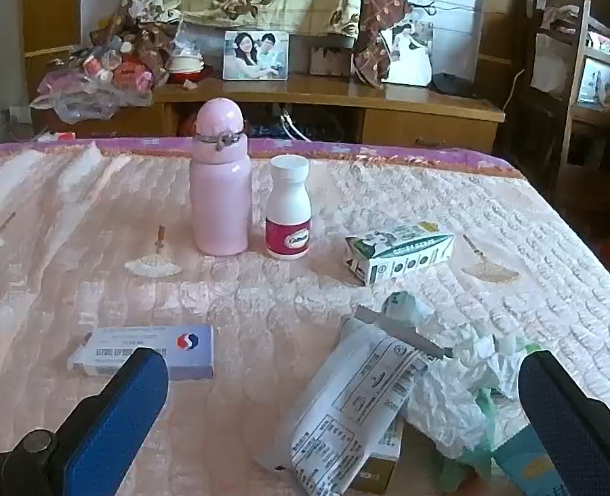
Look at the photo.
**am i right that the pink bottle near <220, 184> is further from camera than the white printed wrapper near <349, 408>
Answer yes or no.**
yes

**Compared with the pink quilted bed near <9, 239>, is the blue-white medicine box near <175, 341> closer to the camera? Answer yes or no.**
yes

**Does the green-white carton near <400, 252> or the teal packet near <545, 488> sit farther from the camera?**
The green-white carton.

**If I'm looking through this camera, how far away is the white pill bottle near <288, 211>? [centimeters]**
It's about 43.1 centimeters away.

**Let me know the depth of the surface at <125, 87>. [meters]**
The camera is 1.311 meters from the surface at <125, 87>.

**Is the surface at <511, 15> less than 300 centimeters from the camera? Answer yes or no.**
yes

